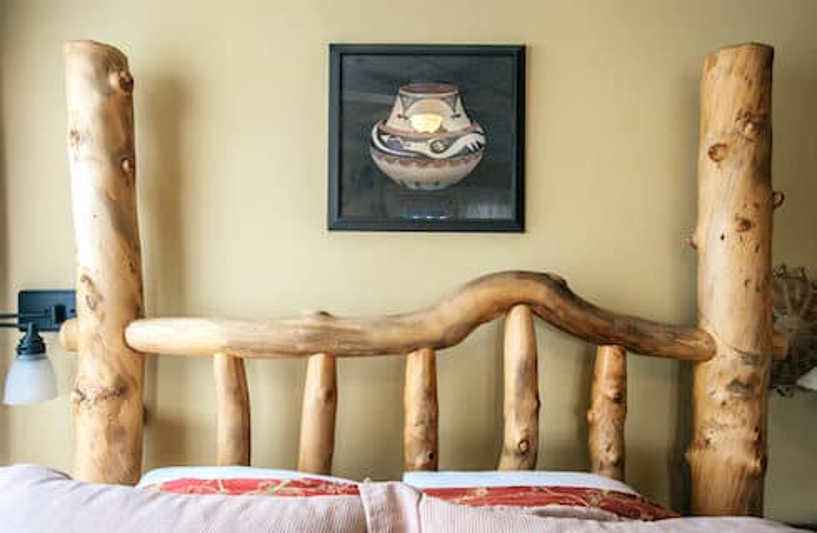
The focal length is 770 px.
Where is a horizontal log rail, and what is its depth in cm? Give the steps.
Position in the image: (411, 322)
Edges: (60, 337), (786, 337)
Size in the image = 786 - 60 = 726 px
Physical size ≈ 178.1 cm
Depth = focal length · physical size / size in the image = 770 · 178.1 / 726 = 188.9 cm
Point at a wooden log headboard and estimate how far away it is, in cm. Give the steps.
Position in the image: (446, 322)
Edges: (80, 307), (771, 317)
Size in the image = √((771 - 80)² + (317 - 307)²) = 691 px
Physical size ≈ 169.1 cm
Depth = focal length · physical size / size in the image = 770 · 169.1 / 691 = 188.4 cm
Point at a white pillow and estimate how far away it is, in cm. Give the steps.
Position in the image: (512, 480)
Edges: (404, 477), (637, 493)
Size in the image = √((637 - 404)² + (493 - 477)²) = 234 px
Physical size ≈ 53.6 cm
Depth = focal length · physical size / size in the image = 770 · 53.6 / 234 = 176.4 cm
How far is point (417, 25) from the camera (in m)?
2.03
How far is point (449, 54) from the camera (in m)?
2.00
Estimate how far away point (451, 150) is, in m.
2.00
